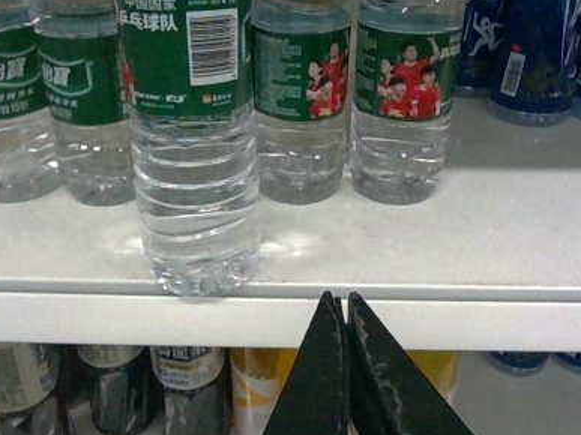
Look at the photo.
Q1. If I'm looking through this camera, how far away is the white shelf at [512, 237]? [cm] Number only.
A1. 37.0

Q2. Point [131, 168] is how far from the camera? [cm] Number only.
A2. 38.3

Q3. What's the camera depth reading for point [442, 288]? [cm] Number only.
A3. 33.2

Q4. Which is nearest the camera out of point [108, 375] and point [353, 306]?
A4. point [353, 306]

Q5. Which of point [359, 360] and point [162, 152] is at the front, depth-wise?
A5. point [359, 360]

Q6. What's the distance from my viewpoint to point [168, 419]? [cm] Number only.
A6. 54.0

Q7. what's the real distance point [108, 375] to the white shelf at [512, 237]
[cm] Number only.
A7. 36.1

